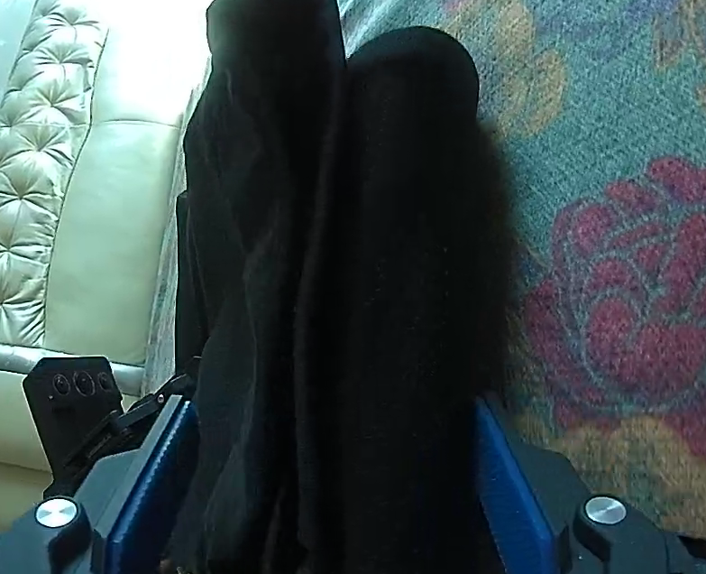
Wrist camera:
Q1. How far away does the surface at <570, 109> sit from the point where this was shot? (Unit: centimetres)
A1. 11.5 cm from the camera.

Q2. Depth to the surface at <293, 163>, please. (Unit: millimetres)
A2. Around 119 mm.

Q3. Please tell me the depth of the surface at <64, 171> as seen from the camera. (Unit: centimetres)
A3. Depth: 129.9 cm.

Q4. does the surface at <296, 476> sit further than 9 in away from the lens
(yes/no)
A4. No

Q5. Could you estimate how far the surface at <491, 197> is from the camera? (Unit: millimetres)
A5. I'd say 142 mm.

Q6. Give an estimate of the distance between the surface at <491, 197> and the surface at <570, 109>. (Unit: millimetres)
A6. 34 mm or so.

